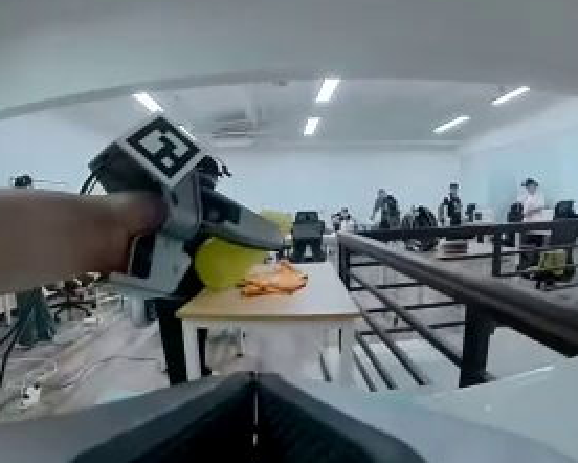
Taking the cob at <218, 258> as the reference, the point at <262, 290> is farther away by 5 ft.
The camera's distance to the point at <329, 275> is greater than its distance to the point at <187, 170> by 6 ft.
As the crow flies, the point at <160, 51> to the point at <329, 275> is 6 ft.
